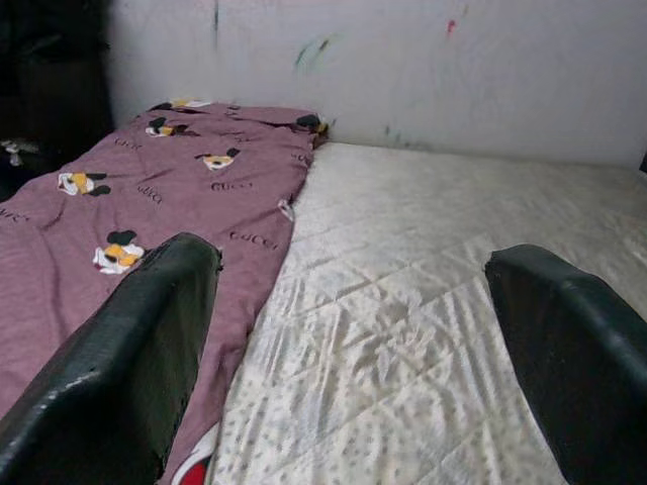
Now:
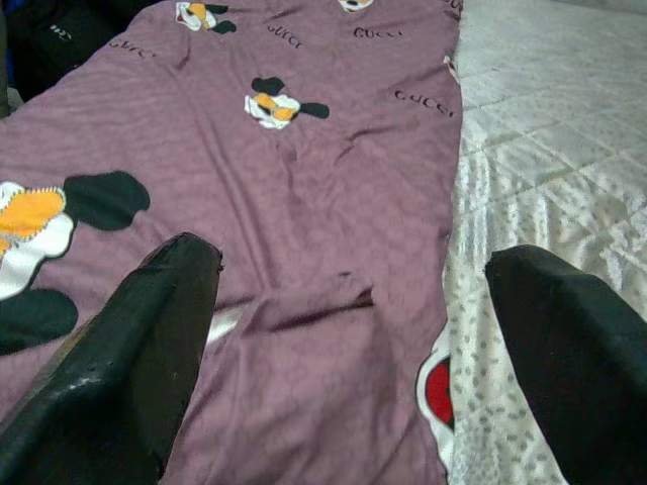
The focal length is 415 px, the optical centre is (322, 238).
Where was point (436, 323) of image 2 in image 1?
[200, 428]
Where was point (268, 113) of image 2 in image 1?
[113, 261]
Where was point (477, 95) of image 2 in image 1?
[308, 228]
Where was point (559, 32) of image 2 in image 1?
[389, 172]
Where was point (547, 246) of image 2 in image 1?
[331, 348]
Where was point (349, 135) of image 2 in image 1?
hidden
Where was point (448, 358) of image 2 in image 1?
[208, 457]
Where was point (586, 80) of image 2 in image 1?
[402, 208]
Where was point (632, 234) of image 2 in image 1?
[406, 331]
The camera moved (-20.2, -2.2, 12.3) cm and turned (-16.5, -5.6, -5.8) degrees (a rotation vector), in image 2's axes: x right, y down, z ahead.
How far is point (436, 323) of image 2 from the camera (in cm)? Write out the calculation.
In image 1: (200, 428)
Lens distortion: small
Corrected for the turn = (200, 428) rotated by (16.5, 5.6, 5.8) degrees = (240, 285)
Parallax in x = 240 − 436 = -196 px
Pixels from centre = 240 − 322 = -82 px
Depth = (focal length × move right − pixels from centre × move ahead) / parallax = (415 × (-20.2) − (-82) × 12.3) / (-196) = (-8383 − (-1008.6)) / (-196) = -7374.4 / (-196) = 37.6 cm
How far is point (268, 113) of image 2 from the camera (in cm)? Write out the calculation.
In image 1: (113, 261)
Lens distortion: small
Corrected for the turn = (113, 261) rotated by (16.5, 5.6, 5.8) degrees = (161, 122)
Parallax in x = 161 − 268 = -107 px
Pixels from centre = 161 − 322 = -161 px
Depth = (focal length × move right − pixels from centre × move ahead) / parallax = (415 × (-20.2) − (-161) × 12.3) / (-107) = (-8383 − (-1980.3)) / (-107) = -6402.7 / (-107) = 59.8 cm
